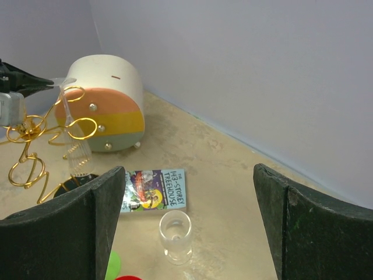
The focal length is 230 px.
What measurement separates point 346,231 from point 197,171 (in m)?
0.65

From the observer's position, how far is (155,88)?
0.93 meters

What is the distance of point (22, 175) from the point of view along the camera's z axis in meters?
0.69

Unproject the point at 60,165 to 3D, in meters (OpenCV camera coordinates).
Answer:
(-0.407, 0.071, 0.709)

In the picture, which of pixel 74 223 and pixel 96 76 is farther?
pixel 96 76

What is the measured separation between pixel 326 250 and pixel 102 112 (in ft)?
1.98

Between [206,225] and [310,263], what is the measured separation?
54.7 centimetres

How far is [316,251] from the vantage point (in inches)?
3.01

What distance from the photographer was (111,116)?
2.003 ft

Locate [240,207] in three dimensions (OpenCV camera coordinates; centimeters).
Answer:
(13.7, 17.8, 63.3)

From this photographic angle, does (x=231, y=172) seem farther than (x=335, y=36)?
Yes

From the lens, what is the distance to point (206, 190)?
2.179 ft

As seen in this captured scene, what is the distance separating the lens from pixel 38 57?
0.79m

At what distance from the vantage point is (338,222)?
6.4cm

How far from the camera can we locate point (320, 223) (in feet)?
0.24

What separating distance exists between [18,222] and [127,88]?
57.7cm

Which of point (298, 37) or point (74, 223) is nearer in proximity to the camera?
point (74, 223)
